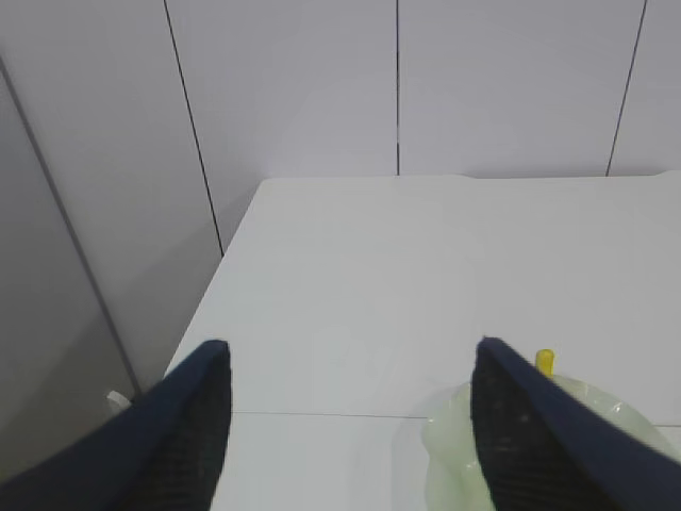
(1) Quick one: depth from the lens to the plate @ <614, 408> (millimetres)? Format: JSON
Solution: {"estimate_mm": 491}
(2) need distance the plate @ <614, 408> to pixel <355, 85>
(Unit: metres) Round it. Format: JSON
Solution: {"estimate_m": 0.69}
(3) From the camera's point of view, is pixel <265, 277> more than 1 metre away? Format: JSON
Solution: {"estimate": false}
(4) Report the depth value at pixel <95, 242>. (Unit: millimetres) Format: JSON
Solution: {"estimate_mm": 1218}
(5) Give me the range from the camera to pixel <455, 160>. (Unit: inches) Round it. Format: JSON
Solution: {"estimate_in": 41}
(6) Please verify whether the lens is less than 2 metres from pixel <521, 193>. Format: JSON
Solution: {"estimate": true}
